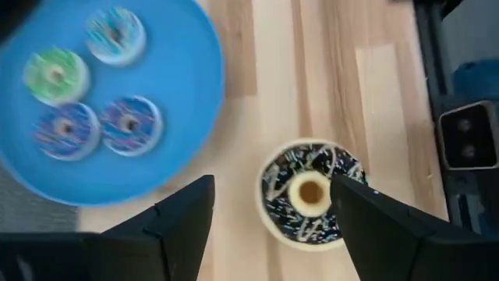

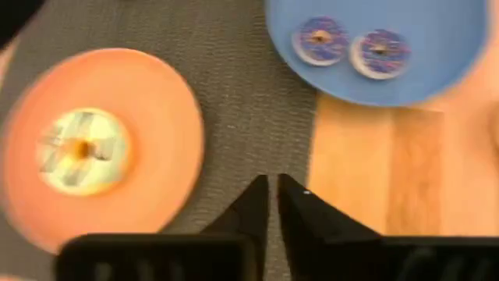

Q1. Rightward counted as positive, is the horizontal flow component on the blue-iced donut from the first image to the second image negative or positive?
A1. positive

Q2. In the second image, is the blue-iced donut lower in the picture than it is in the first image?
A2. no

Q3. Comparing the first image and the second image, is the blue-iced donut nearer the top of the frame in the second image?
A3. yes

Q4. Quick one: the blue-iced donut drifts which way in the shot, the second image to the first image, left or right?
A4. left

